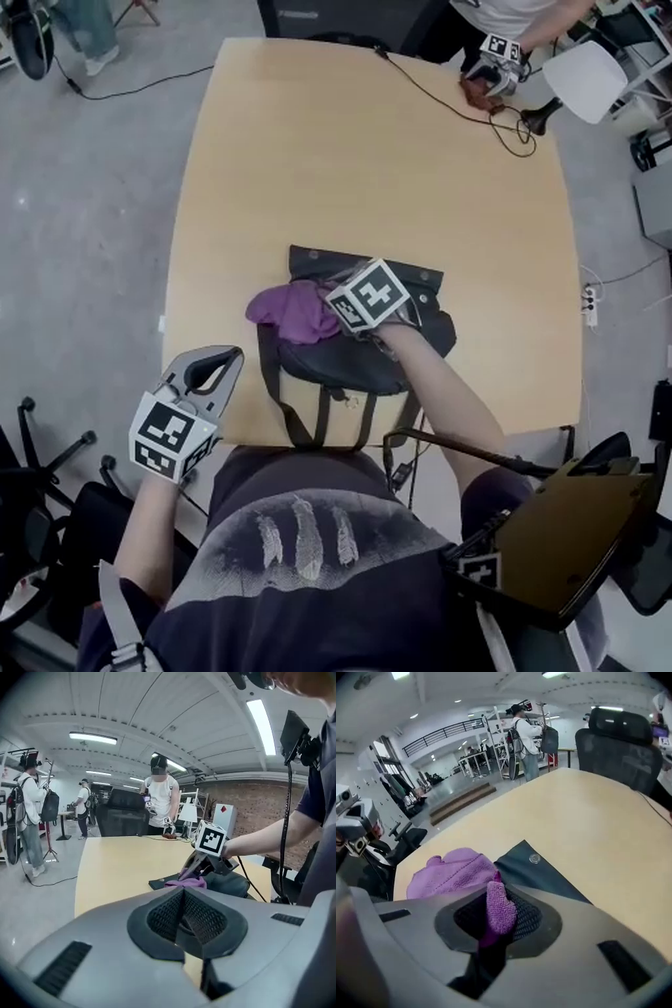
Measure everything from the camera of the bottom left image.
Is pixel <90, 864> at less than 160 millimeters from the camera? (Y/N) -> N
distance camera pixel <228, 755>
Use mm. -> Looks like 1919 millimeters.
Pick the farther one: pixel <187, 864> or pixel <144, 764>. -> Pixel <144, 764>, it's more distant.
I need the depth offset of pixel <196, 769> relative to pixel <251, 877>, please. Use mm. -> Approximately 2977 millimeters.
From pixel <90, 864>, how far is pixel <228, 755>? Use mm. -> Around 3486 millimeters, point to point.
What is the Euclidean distance between pixel <187, 864> and pixel <144, 764>? Use mm. -> It comes to 4793 millimeters.
what is distance between pixel <211, 847> and pixel <251, 877>
Use mm. -> 444 millimeters or so.
